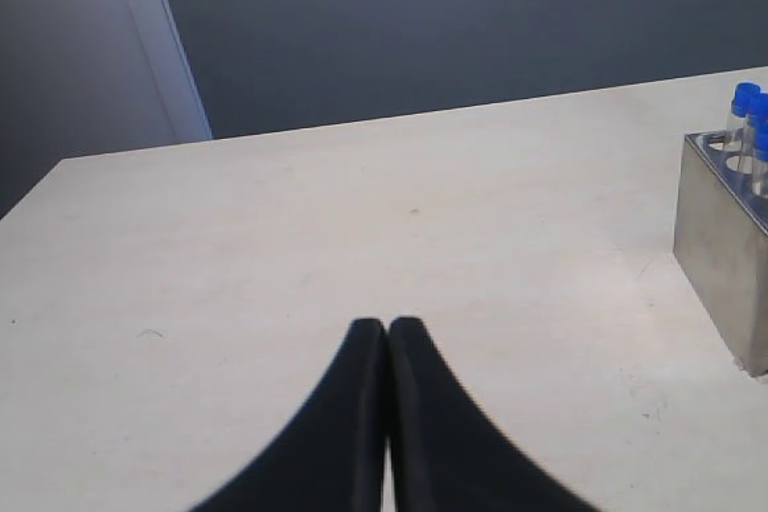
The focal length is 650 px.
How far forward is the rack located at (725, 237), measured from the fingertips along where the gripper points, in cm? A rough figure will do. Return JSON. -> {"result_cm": 23}
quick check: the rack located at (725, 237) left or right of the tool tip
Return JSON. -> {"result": "right"}
